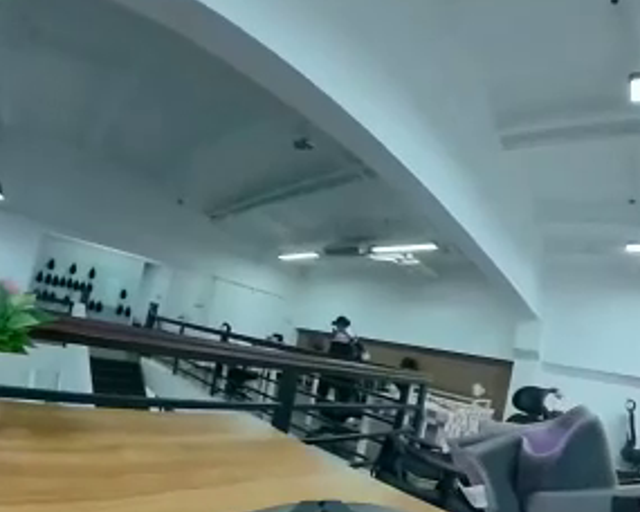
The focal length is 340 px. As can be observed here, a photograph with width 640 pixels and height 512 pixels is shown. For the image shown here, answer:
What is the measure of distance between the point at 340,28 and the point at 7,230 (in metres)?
5.188

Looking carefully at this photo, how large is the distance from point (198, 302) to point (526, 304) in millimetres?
4878

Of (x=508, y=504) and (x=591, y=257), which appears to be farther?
(x=591, y=257)

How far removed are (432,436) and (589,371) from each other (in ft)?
11.537

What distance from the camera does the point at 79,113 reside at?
351.5 centimetres

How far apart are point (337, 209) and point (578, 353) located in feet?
13.554

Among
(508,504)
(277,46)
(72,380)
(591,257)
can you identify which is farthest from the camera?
(591,257)

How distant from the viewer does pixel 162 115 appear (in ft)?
11.737

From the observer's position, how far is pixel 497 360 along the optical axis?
459.1 cm

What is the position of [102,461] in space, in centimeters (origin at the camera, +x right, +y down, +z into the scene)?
(-41.0, 36.1, 48.3)

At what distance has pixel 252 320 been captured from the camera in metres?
5.530

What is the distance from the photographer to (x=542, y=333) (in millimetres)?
4451

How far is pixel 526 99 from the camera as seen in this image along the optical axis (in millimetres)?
2717

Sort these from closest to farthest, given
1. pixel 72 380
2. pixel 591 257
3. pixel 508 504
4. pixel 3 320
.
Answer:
1. pixel 508 504
2. pixel 3 320
3. pixel 72 380
4. pixel 591 257

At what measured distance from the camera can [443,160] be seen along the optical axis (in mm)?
2384

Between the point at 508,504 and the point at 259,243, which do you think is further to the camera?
the point at 259,243

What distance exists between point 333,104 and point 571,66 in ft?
6.981

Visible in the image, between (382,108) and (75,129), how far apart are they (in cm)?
405.4

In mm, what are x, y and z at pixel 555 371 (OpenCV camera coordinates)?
(3477, 1534, 4191)

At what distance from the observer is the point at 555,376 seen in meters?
4.165

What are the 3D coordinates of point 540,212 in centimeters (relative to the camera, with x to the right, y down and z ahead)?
(284.2, -67.3, 408.7)

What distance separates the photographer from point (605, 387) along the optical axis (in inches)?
146.37

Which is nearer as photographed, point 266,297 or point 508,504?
point 508,504
